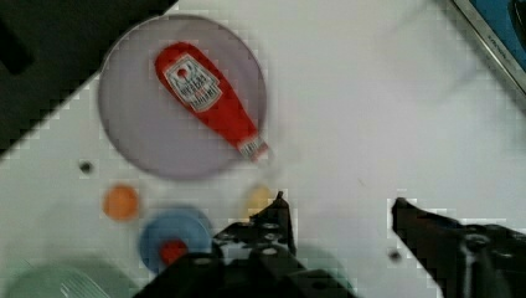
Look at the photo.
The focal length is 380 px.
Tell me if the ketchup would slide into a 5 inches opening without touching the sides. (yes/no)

Yes.

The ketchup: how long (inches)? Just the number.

7.9

